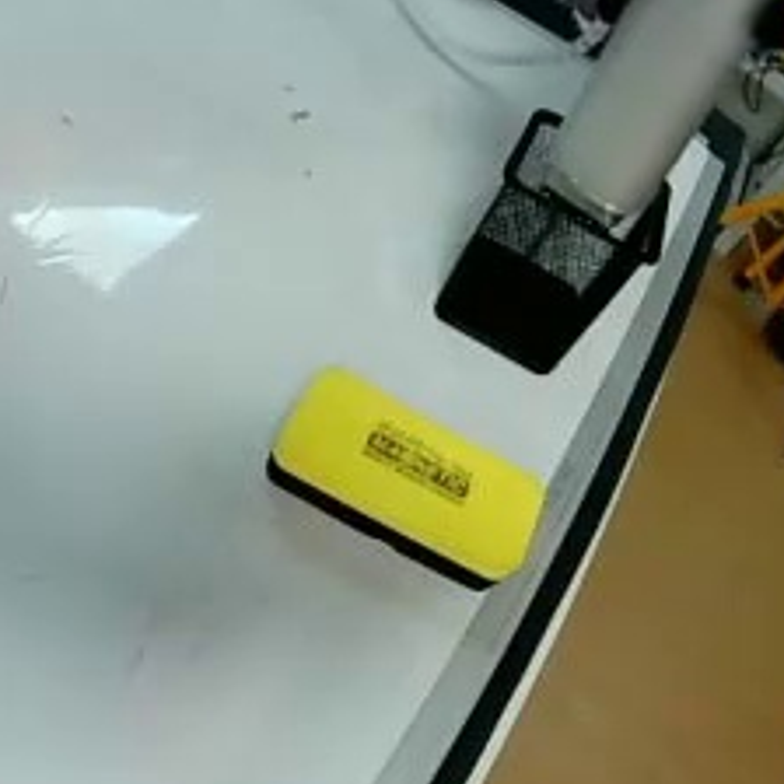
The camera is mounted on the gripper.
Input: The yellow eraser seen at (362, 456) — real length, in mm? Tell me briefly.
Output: Probably 110 millimeters.
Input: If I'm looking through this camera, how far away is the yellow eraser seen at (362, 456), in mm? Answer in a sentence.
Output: It's roughly 291 millimeters from the lens.
